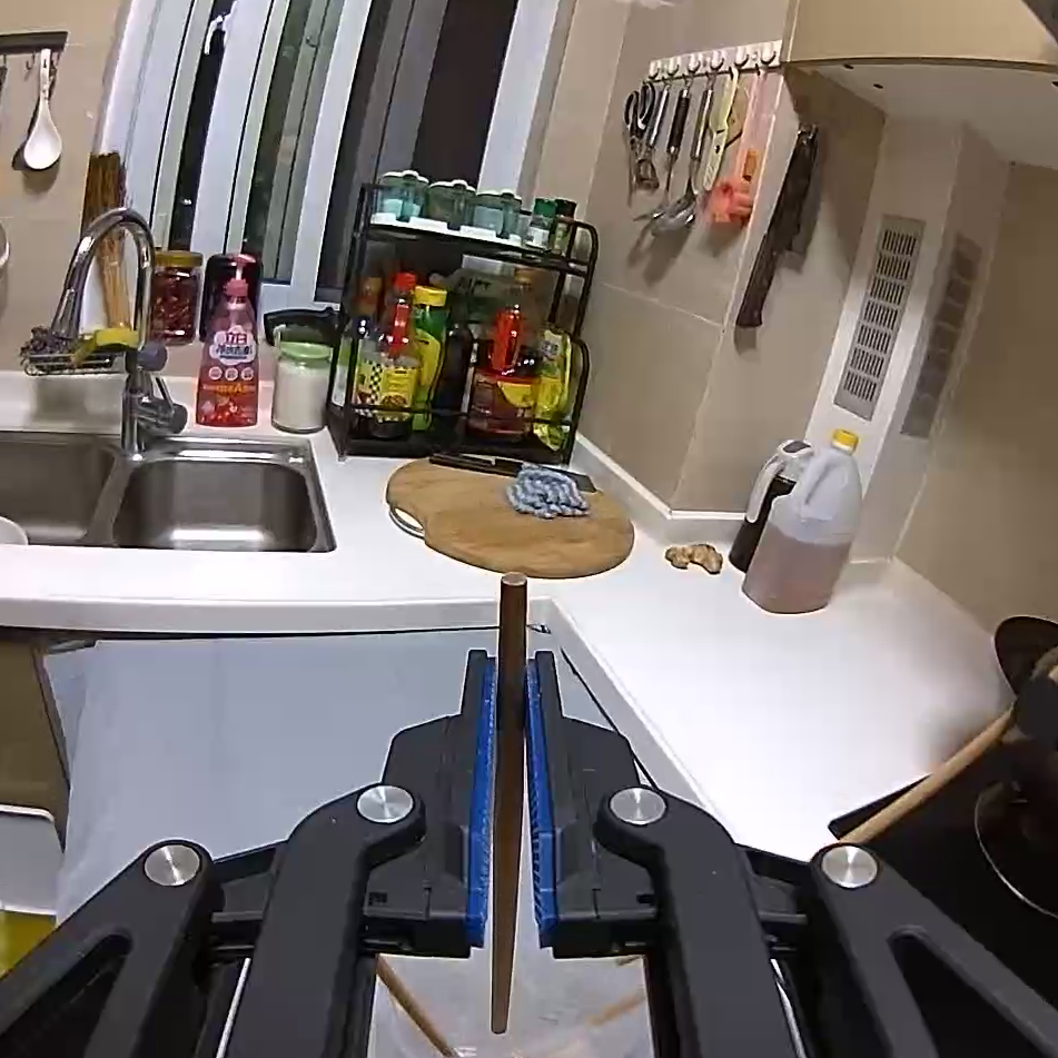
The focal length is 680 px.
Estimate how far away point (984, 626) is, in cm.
80.3
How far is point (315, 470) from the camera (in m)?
0.980
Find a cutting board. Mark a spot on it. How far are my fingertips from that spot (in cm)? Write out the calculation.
Where the fingertips would meet: at (511, 676), depth ≈ 13.1 cm
Cutting board: at (465, 515), depth ≈ 89.9 cm
Forward = object depth − fingertip depth = 89.9 − 13.1 = 76.8 cm
Right of the fingertips ≈ -6.2 cm
Down from the fingertips ≈ -1.2 cm
Total distance = √(forward² + right² + down²) = √(76.8² + (-6.2)² + (-1.2)²) = 77.1 cm
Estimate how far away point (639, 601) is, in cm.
81.0
